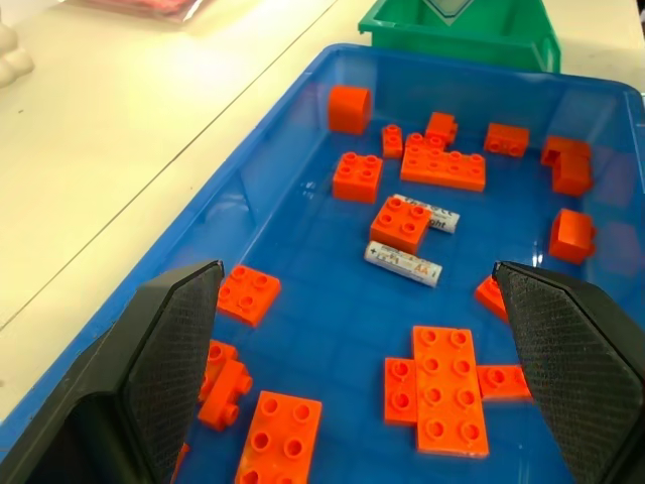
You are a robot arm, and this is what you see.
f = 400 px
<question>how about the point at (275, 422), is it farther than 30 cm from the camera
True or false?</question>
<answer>False</answer>
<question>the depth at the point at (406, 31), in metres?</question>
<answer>About 0.311 m</answer>
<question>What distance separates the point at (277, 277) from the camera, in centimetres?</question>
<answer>About 24.6 cm</answer>
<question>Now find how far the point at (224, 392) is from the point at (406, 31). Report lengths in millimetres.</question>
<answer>About 293 mm</answer>
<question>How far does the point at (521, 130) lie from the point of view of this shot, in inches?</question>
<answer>About 12.3 in</answer>
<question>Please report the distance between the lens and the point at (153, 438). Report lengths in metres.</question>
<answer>About 0.063 m</answer>
